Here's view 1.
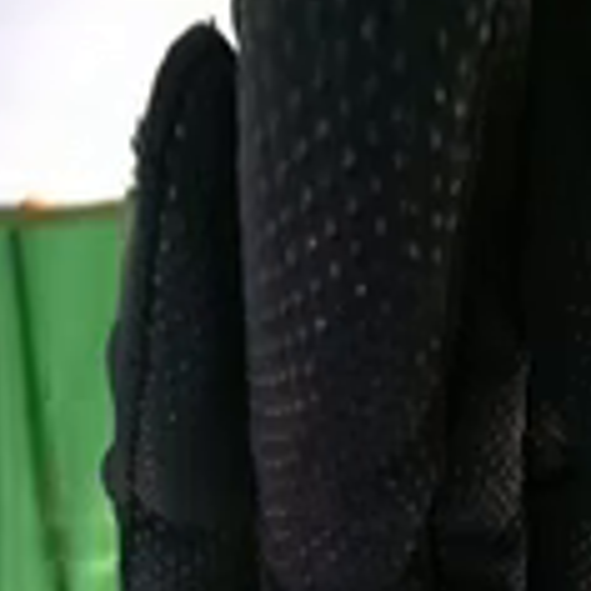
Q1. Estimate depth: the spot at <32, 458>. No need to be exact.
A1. 122 cm

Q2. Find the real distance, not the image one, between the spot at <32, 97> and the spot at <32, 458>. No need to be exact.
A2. 112 cm

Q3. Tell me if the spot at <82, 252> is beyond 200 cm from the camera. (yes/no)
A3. No

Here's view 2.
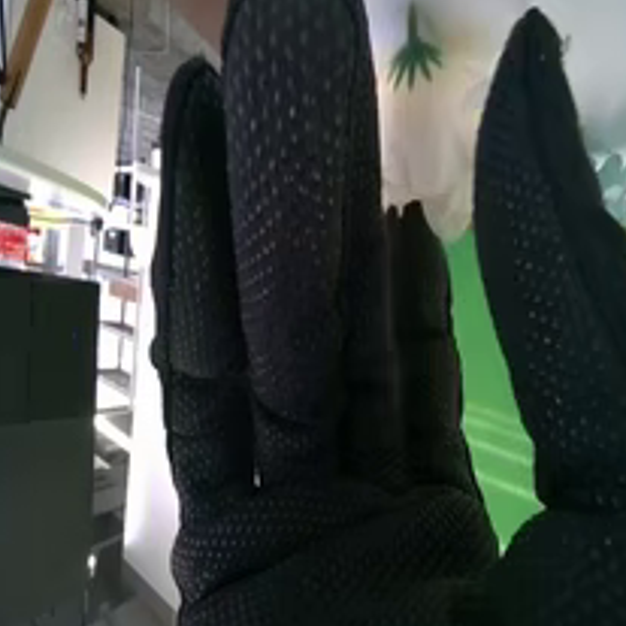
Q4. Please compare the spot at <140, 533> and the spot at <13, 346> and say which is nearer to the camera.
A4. The spot at <13, 346>

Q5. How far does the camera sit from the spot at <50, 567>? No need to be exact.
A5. 67 cm

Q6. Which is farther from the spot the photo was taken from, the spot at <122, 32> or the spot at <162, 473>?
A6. The spot at <162, 473>

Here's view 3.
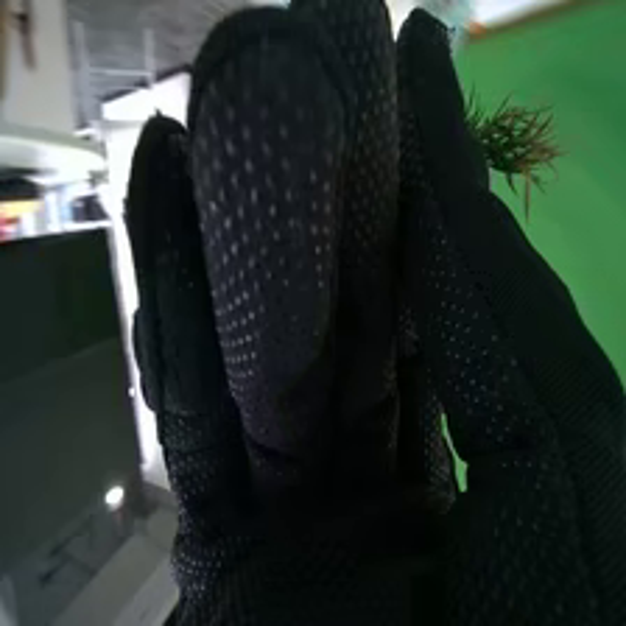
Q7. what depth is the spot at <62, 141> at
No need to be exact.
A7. 55 cm

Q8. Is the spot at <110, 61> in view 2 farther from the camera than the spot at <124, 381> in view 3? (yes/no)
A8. Yes

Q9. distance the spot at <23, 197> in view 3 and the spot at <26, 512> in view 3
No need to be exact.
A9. 38 cm

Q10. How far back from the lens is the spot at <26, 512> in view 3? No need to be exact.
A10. 64 cm

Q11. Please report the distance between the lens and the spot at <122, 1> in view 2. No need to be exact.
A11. 175 cm

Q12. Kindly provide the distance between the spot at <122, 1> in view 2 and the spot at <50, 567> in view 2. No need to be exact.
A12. 166 cm

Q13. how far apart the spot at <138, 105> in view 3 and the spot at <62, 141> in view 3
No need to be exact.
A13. 250 cm

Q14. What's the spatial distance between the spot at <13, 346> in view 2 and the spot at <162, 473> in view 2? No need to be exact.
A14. 270 cm

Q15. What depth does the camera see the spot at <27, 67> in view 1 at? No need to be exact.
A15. 20 cm

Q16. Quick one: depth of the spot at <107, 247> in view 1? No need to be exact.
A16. 124 cm

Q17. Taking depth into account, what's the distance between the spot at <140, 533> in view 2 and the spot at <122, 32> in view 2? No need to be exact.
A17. 245 cm

